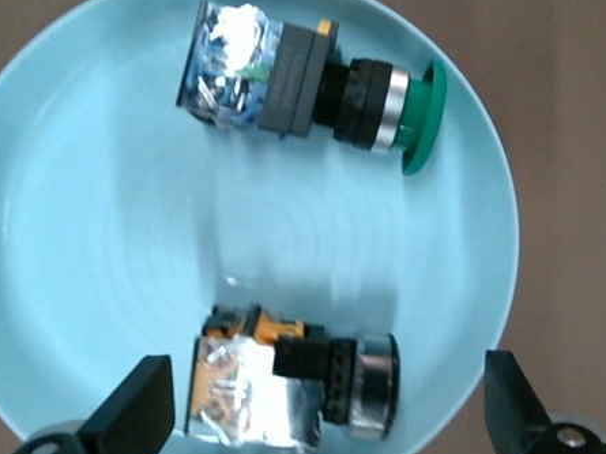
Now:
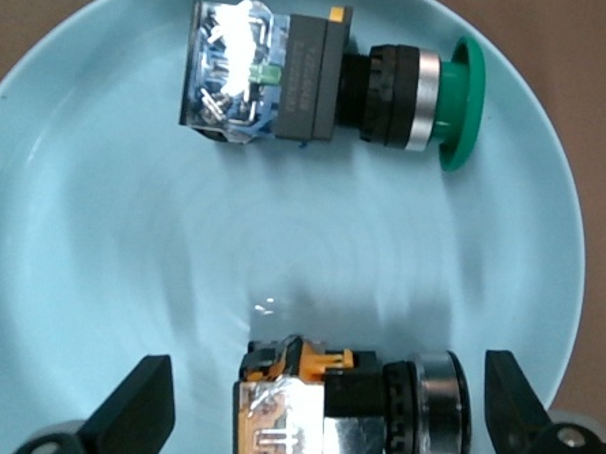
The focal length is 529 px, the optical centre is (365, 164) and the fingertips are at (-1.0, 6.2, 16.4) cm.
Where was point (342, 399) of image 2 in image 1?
[289, 363]
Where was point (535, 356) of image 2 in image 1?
[465, 348]
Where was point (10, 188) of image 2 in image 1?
[18, 144]
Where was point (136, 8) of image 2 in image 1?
out of view
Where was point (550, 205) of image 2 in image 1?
[494, 216]
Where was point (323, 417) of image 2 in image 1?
[271, 376]
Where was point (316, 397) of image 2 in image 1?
[267, 358]
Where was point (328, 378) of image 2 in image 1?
[279, 343]
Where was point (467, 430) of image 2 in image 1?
[395, 402]
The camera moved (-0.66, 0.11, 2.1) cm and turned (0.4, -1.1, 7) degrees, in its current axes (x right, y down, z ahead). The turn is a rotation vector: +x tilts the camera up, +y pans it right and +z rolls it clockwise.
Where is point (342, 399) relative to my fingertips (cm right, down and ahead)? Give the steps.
Same point in image 1: (289, 363)
Lens distortion: small
Without the rotation = (289, 363) rotated by (-0.4, 1.1, -7) degrees = (324, 374)
Disparity in y = 374 − 399 = -25 px
Pixels from centre = 374 − 164 = 210 px
Depth = (focal length × move down − pixels from centre × move ahead) ÷ disparity = (529 × 0.11 − 210 × 2.1) ÷ (-25) = (58.19 − 441) ÷ (-25) = -382.81 ÷ (-25) = 15.3 cm
Right of the camera = (x − centre x) × depth ÷ focal length = (342 − 365) × 15.3 ÷ 529 = -0.7 cm
Down from the camera = (y − centre y) × depth ÷ focal length = (399 − 164) × 15.3 ÷ 529 = 6.8 cm
Offset = (right, down, depth) − fingertips = (-0.7, 6.8, 15.3) − (-1.0, 6.2, 16.4) = (0.3, 0.6, -1.1) cm
If I closed now, would that point be between the fingertips? yes
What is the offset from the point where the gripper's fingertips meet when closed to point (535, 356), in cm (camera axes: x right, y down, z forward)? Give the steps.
Same point in image 1: (465, 348)
Lens distortion: small
Without the rotation = (465, 348) rotated by (-0.4, 1.1, -7) degrees = (498, 339)
Disparity in x = 498 − 535 = -37 px
Pixels from centre = 498 − 365 = 133 px
Depth = (focal length × move right − pixels from centre × move ahead) ÷ disparity = (529 × (-0.66) − 133 × 2.1) ÷ (-37) = (-349.14 − 279.3) ÷ (-37) = -628.44 ÷ (-37) = 17.0 cm
Right of the camera = (x − centre x) × depth ÷ focal length = (535 − 365) × 17.0 ÷ 529 = 5.5 cm
Down from the camera = (y − centre y) × depth ÷ focal length = (356 − 164) × 17.0 ÷ 529 = 6.2 cm
Offset = (right, down, depth) − fingertips = (5.5, 6.2, 17.0) − (-1.0, 6.2, 16.4) = (6.5, 0.0, 0.6) cm
If I closed now, would that point be between the fingertips? no
